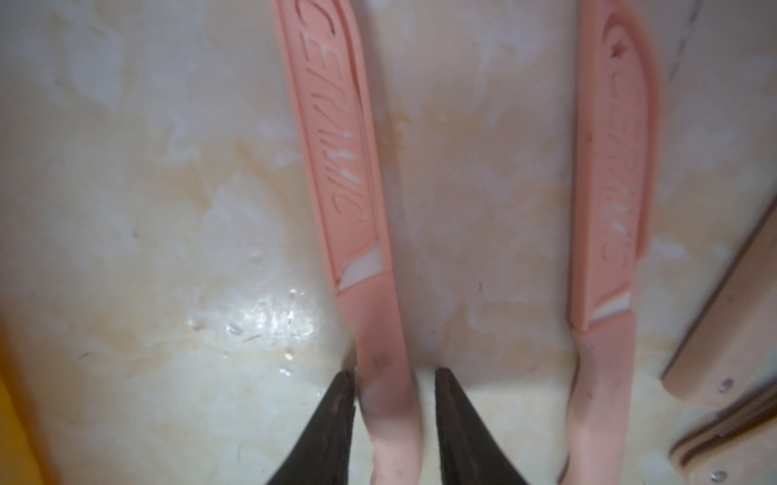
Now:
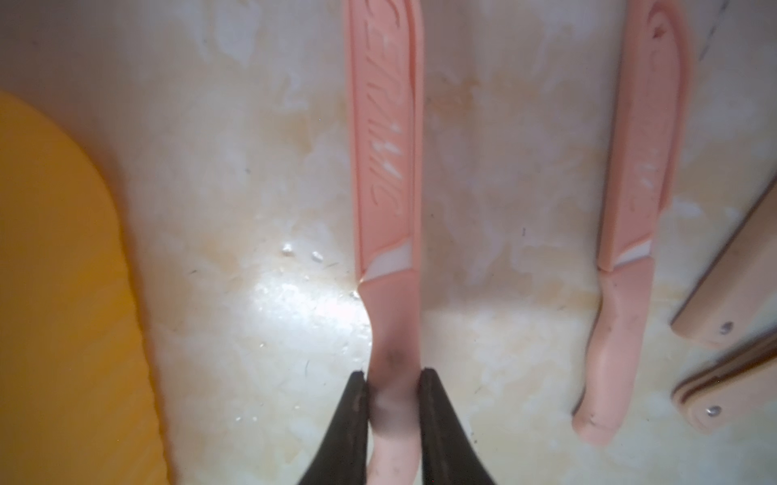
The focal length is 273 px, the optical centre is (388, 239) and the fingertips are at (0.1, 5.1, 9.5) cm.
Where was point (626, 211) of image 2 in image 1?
[597, 260]
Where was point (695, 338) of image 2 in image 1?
[690, 399]
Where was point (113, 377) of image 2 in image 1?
out of view
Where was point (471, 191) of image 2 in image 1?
[411, 244]
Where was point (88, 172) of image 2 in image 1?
out of view
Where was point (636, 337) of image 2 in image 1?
[622, 402]
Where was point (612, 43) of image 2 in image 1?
[565, 60]
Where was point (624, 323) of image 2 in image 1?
[607, 389]
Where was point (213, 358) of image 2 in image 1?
[124, 451]
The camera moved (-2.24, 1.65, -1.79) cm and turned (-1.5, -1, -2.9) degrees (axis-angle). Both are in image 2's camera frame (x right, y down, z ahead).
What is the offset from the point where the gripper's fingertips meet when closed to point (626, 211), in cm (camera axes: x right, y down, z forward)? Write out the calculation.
Same point in image 1: (597, 260)
Lens distortion: small
Without the rotation = (597, 260) rotated by (1.5, 1, 2.9) degrees = (603, 264)
Disparity in y = 264 - 211 = 53 px
Pixels from centre = 264 - 239 = 25 px
Depth = (focal length * move down - pixels from centre * move ahead) / disparity = (273 * 1.65 - 25 * (-1.79)) / 53 = (450.45 - (-44.75)) / 53 = 495.2 / 53 = 9.3 cm
Right of the camera = (x - centre x) * depth / focal length = (626 - 388) * 9.3 / 273 = 8.1 cm
Down from the camera = (y - centre y) * depth / focal length = (211 - 239) * 9.3 / 273 = -1.0 cm
Offset = (right, down, depth) - fingertips = (8.1, -1.0, 9.3) - (0.1, 5.1, 9.5) = (8.0, -6.1, -0.2) cm
Between the fingers? no
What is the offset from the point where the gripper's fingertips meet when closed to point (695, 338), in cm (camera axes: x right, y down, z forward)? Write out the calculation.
Same point in image 1: (690, 399)
Lens distortion: small
Without the rotation = (690, 399) rotated by (1.5, 1, 2.9) degrees = (687, 408)
Disparity in y = 408 - 338 = 70 px
Pixels from centre = 408 - 239 = 169 px
Depth = (focal length * move down - pixels from centre * move ahead) / disparity = (273 * 1.65 - 169 * (-1.79)) / 70 = (450.45 - (-302.51)) / 70 = 752.96 / 70 = 10.8 cm
Right of the camera ~ 12.2 cm
Down from the camera ~ 3.7 cm
Offset = (right, down, depth) - fingertips = (12.2, 3.7, 10.8) - (0.1, 5.1, 9.5) = (12.1, -1.4, 1.3) cm
Between the fingers? no
